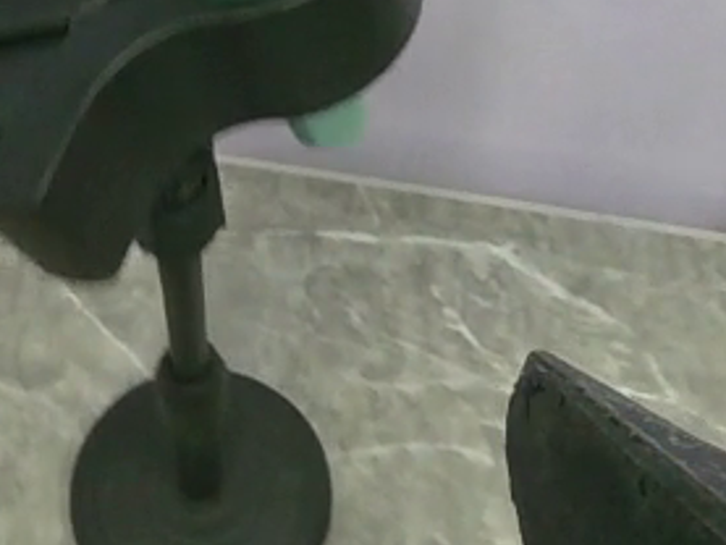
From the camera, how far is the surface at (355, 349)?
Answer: ~551 mm
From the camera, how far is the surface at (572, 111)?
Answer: ~616 mm
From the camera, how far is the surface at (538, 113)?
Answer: ~620 mm
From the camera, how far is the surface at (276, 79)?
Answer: ~201 mm
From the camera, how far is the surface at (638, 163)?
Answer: ~639 mm
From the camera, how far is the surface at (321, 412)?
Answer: ~526 mm
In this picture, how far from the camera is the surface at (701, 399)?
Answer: ~557 mm
